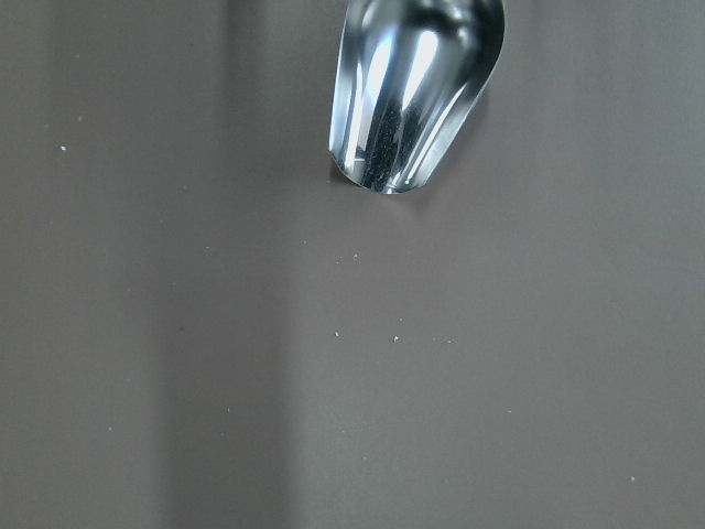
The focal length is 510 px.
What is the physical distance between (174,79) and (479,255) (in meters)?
0.239

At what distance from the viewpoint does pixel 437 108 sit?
1.051 feet

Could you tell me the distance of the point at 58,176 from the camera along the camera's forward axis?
1.140 feet

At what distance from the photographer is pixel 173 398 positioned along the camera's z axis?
0.349 m

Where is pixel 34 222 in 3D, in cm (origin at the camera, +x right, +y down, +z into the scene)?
(-21.8, -2.8, 34.8)

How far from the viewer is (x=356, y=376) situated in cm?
34.8

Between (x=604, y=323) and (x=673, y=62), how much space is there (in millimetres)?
182

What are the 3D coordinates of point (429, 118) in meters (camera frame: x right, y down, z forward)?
(0.047, -0.091, 0.322)

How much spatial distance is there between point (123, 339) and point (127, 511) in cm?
11.9

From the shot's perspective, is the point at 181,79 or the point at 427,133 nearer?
the point at 427,133

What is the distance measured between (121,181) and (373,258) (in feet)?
0.590

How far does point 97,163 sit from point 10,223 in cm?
7.3

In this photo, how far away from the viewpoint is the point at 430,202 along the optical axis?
346mm

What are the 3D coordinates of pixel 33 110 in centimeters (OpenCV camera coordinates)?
(-21.9, -10.4, 34.7)

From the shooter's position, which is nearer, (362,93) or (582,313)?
(362,93)

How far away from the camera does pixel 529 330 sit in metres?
0.346

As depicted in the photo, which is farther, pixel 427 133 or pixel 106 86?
pixel 106 86

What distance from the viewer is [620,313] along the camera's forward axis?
345 millimetres

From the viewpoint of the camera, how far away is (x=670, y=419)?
346 millimetres

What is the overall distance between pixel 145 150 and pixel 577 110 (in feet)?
0.963

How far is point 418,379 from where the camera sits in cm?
34.8
